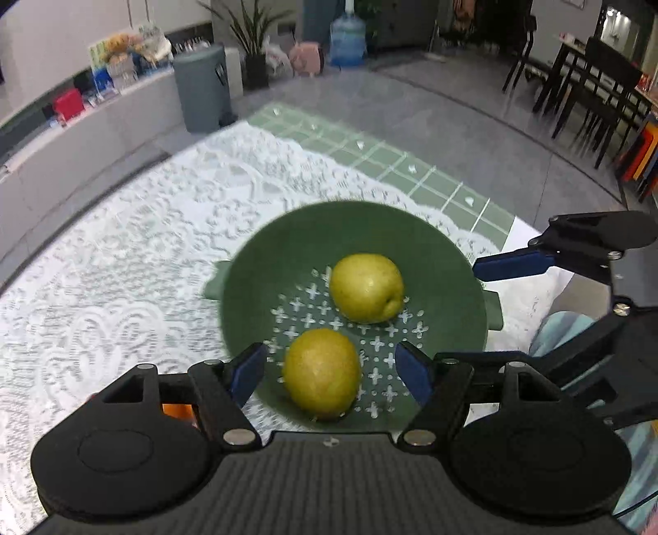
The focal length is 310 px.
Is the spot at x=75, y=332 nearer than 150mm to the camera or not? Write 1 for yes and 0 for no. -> 0
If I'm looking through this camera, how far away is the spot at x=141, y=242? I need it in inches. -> 13.3in
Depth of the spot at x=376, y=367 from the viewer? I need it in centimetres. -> 26.7cm
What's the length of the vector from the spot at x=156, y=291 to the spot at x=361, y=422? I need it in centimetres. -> 25.0cm
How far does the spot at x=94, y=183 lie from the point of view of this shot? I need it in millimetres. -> 1075mm
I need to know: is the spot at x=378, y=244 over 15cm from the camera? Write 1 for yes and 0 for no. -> 1
